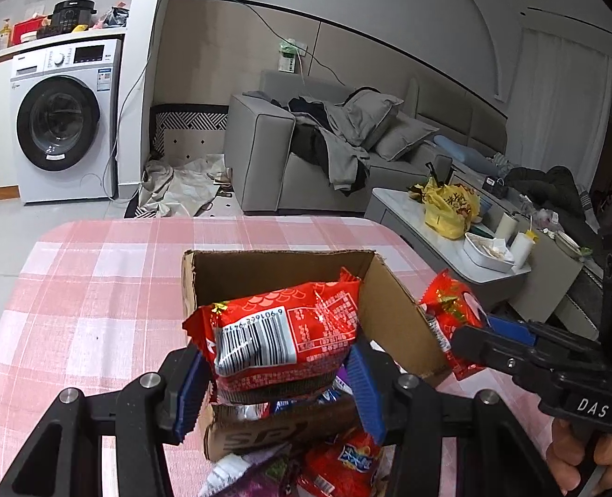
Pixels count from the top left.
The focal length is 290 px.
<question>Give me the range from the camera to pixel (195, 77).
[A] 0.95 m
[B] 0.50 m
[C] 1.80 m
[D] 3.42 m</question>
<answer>[C]</answer>
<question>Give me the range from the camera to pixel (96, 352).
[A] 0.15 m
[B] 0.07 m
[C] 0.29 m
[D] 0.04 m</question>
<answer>[C]</answer>
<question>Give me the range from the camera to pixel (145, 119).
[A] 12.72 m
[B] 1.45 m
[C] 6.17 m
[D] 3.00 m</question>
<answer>[B]</answer>
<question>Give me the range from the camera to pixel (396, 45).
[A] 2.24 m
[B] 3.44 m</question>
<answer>[A]</answer>
